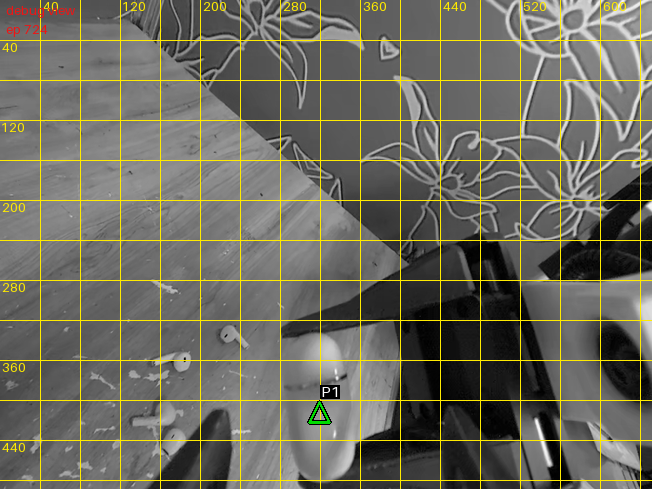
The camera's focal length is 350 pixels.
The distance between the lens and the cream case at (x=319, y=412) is 11.5cm.
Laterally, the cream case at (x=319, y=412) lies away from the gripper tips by 0.4cm to the left.
